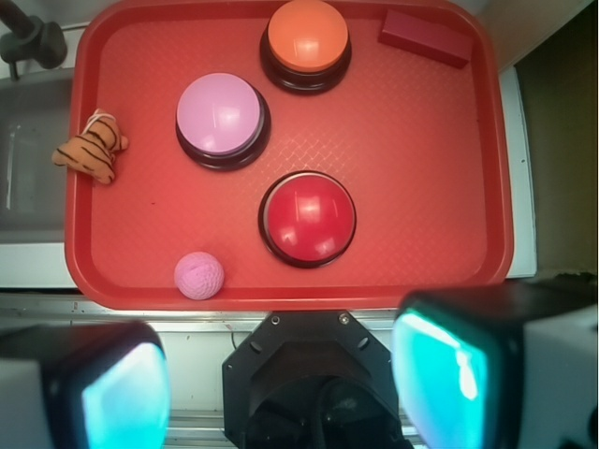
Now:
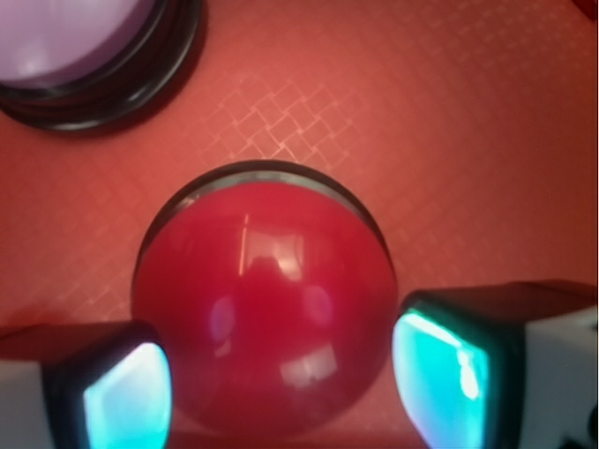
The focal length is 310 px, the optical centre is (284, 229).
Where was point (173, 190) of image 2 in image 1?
[266, 187]
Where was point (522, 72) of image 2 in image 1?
[403, 119]
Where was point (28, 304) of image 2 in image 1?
[211, 239]
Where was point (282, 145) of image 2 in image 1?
[305, 165]
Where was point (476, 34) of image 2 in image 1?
[379, 107]
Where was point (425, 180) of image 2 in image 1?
[364, 171]
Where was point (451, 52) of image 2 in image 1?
[369, 118]
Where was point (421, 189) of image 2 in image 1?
[363, 174]
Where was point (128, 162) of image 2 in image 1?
[248, 178]
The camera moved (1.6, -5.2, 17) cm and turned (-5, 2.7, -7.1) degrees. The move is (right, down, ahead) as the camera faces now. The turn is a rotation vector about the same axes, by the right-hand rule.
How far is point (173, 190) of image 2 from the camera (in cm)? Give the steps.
Match in image 1: (266, 187)
Lens distortion: small
Corrected for the turn = (266, 187) rotated by (5, -2.7, 7.1) degrees = (258, 156)
Parallax in x = 258 − 173 = 85 px
Pixels from centre = 258 − 284 = -26 px
Depth = (focal length × move right − pixels from centre × move ahead) / parallax = (310 × 1.6 − (-26) × 17) / 85 = (496 − (-442)) / 85 = 938 / 85 = 11.0 cm
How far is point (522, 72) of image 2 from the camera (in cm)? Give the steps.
Match in image 1: (403, 119)
Lens distortion: too large to triangulate
Depth ≈ 11.6 cm
